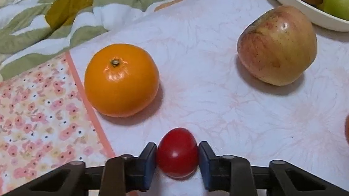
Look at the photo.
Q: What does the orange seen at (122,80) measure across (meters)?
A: 0.057
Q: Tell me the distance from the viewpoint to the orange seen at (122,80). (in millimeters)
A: 155
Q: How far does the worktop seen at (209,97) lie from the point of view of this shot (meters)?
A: 0.196
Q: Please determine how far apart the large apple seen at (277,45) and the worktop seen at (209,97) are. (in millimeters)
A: 73
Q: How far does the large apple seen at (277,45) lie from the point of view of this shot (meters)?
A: 0.158
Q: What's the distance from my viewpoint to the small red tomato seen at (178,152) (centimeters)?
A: 14.2
